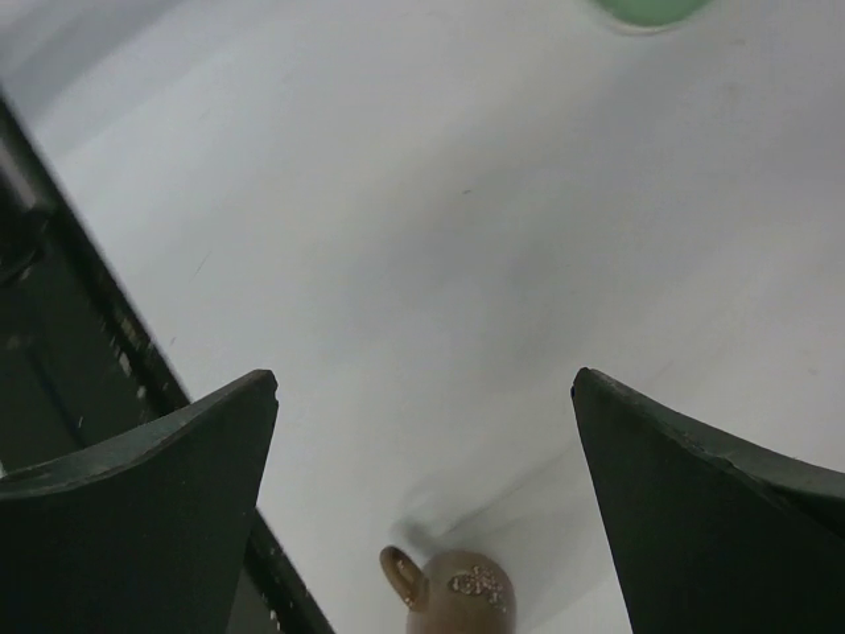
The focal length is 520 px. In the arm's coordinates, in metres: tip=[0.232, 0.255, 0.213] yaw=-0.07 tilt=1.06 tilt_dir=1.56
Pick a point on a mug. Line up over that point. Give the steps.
Mug: at (462, 593)
Going straight down, the gripper lands at: (462, 394)
Gap right in the image ≈ 0.001 m
Gap up in the image ≈ -0.109 m
Image right, in the arm's axes = (cos(yaw), sin(yaw)) = (cos(-0.07), sin(-0.07)) = (0.998, -0.070)
Image up, in the arm's axes = (-sin(yaw), cos(yaw)) = (0.070, 0.998)
Move = gap right · image right + gap up · image up = 0.001 · (0.998, -0.070) + (-0.109) · (0.070, 0.998) = (-0.007, -0.109) m
Target = tip + move = (0.232, 0.255) + (-0.007, -0.109) = (0.225, 0.146) m
Distance to move = √((-0.007)² + (-0.109)²) = 0.109 m
Lined up already (within 0.02 m)? 0.109 ≥ 0.02, so no
